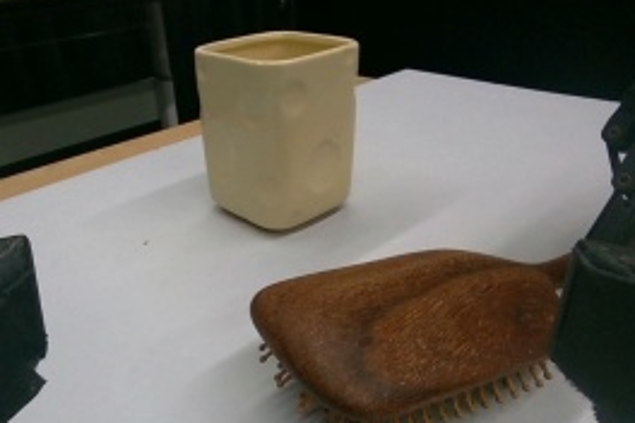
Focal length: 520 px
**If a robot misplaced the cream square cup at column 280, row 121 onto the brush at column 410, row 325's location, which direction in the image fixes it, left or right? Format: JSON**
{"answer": "left"}

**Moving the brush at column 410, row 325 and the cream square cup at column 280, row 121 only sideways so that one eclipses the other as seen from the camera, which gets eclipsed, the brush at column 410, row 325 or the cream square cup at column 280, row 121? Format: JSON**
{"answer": "the cream square cup"}

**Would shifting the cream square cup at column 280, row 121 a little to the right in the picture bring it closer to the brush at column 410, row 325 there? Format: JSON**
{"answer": "yes"}

